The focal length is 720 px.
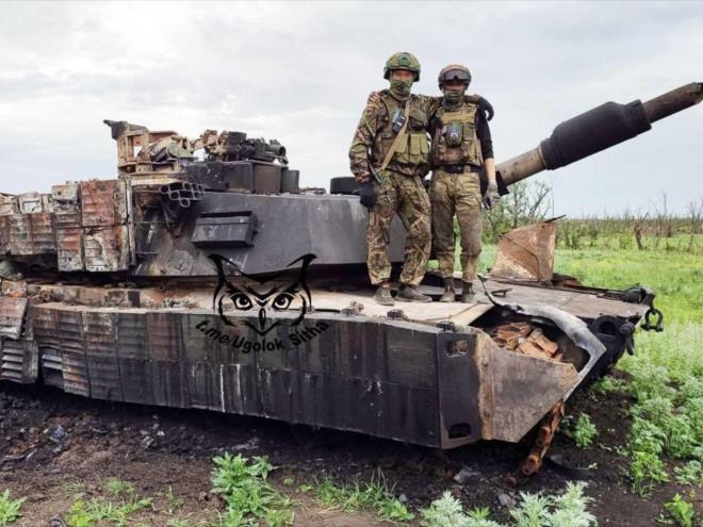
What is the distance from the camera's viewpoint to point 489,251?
22588mm

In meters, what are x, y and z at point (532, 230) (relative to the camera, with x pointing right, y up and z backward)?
(1.89, 0.35, -7.74)

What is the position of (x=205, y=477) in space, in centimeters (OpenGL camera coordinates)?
(-110, -160, -535)

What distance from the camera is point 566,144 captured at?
6.31m

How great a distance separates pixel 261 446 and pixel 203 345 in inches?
38.1

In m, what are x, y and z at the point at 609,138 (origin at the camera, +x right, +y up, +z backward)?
(2.16, 1.04, -6.20)

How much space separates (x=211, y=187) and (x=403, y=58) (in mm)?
2159

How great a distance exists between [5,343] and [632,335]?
569 cm

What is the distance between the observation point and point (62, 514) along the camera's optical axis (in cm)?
474

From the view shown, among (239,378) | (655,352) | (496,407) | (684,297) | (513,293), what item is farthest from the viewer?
(684,297)

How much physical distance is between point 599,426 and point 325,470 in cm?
249

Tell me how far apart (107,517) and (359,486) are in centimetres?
174

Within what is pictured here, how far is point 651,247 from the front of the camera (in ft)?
85.2

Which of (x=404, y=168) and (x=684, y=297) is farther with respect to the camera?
(x=684, y=297)

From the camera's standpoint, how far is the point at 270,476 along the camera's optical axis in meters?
5.33

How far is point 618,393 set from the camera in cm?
730

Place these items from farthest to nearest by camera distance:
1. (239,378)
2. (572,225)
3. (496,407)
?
1. (572,225)
2. (239,378)
3. (496,407)

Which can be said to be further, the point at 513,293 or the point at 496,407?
the point at 513,293

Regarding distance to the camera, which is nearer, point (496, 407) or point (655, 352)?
point (496, 407)

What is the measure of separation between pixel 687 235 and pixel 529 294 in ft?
89.8

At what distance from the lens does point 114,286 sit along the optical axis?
6.82 metres

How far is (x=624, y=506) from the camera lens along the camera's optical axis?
5.03 meters

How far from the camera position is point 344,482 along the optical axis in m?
5.22
